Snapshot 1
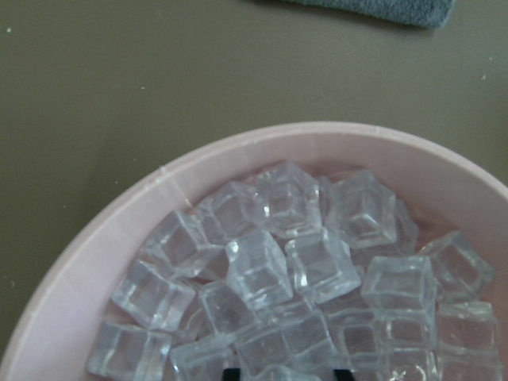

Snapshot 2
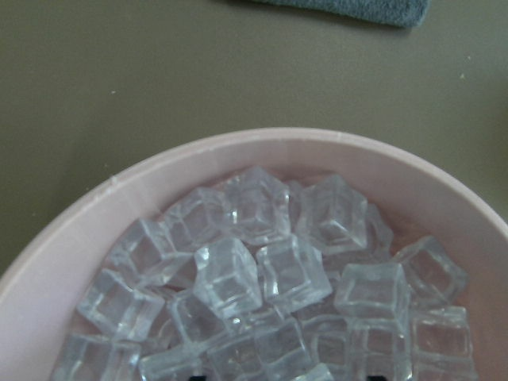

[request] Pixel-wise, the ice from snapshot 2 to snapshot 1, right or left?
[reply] right
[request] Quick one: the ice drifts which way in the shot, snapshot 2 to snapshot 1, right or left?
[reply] right
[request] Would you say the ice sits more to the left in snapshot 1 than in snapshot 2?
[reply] no
